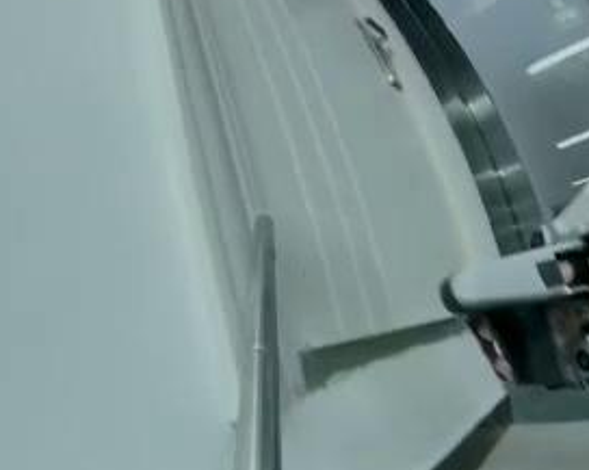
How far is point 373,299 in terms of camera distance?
0.57 m

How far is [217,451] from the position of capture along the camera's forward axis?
25.8cm

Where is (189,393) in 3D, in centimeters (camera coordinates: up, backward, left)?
(-14.6, -27.2, 9.9)

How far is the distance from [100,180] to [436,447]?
673mm

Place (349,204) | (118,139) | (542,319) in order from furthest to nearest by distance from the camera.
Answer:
(349,204) → (118,139) → (542,319)

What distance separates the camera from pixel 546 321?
203 mm

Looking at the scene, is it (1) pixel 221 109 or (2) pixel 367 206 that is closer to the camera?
(1) pixel 221 109

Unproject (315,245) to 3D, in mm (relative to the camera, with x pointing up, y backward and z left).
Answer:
(-16, -530, -33)

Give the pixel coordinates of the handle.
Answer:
[258,423]

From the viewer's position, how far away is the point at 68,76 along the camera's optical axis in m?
0.34

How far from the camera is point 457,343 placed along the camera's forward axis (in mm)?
699

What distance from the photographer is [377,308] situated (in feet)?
1.87

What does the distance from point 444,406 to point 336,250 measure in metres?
0.38

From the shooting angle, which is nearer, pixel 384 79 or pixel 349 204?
pixel 349 204

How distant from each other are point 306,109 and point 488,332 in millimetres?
591

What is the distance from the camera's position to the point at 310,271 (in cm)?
49.5

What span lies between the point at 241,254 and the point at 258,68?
1.527 ft

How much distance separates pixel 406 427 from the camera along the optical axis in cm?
46.6
